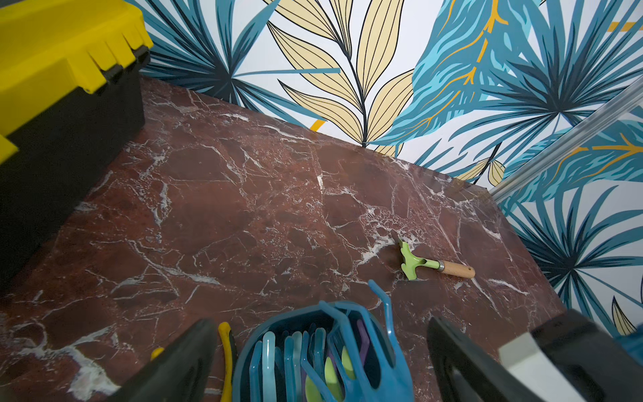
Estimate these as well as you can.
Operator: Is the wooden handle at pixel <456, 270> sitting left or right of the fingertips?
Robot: Right for the wooden handle at pixel <456, 270>.
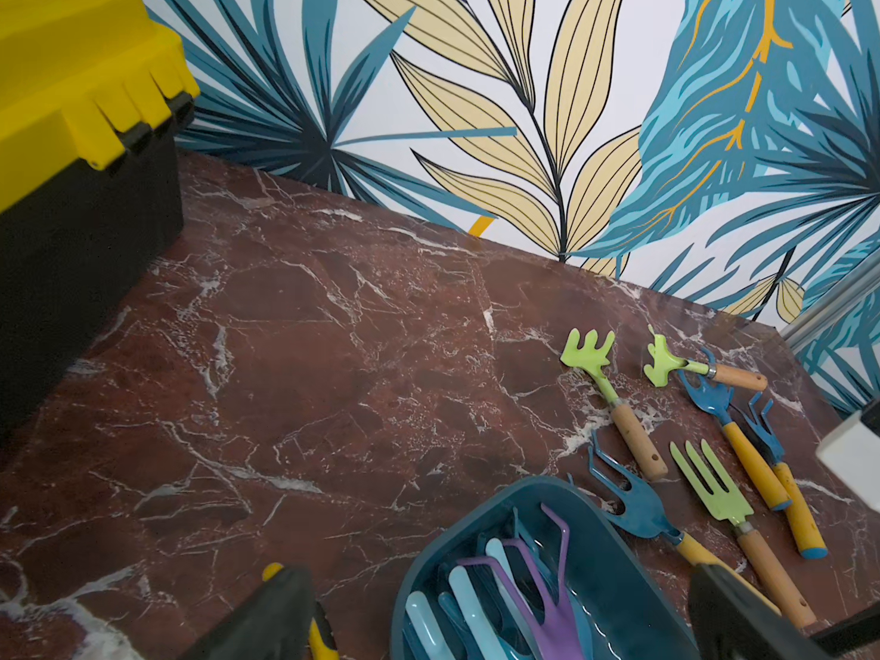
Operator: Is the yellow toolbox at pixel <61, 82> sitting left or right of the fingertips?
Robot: Left for the yellow toolbox at pixel <61, 82>.
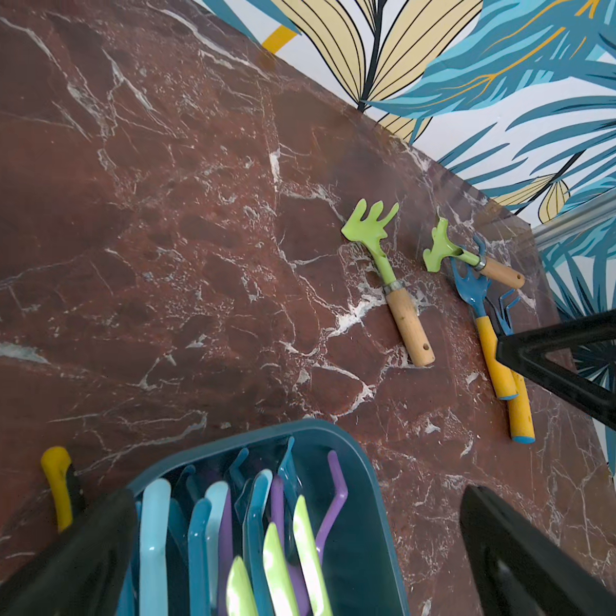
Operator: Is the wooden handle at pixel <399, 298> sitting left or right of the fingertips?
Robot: Right for the wooden handle at pixel <399, 298>.
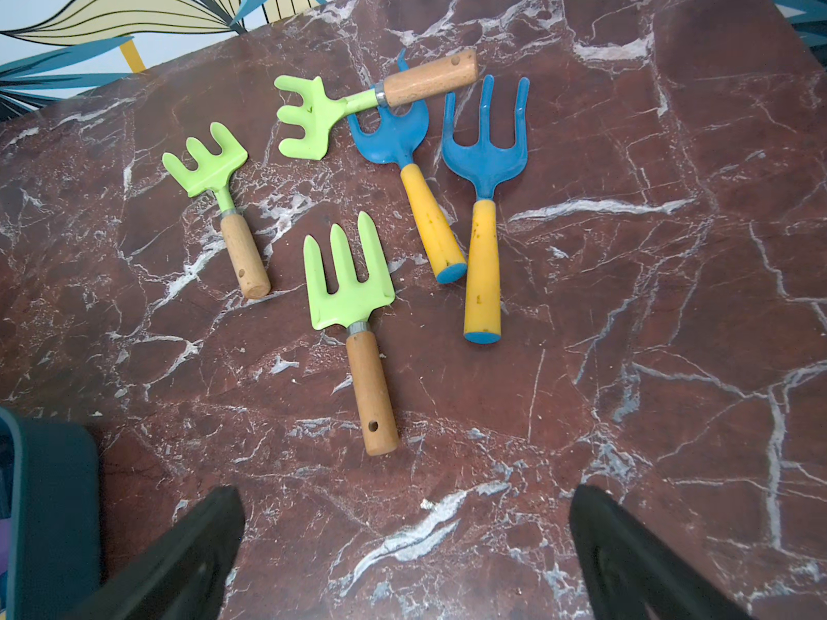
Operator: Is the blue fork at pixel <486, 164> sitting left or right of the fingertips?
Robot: Right for the blue fork at pixel <486, 164>.
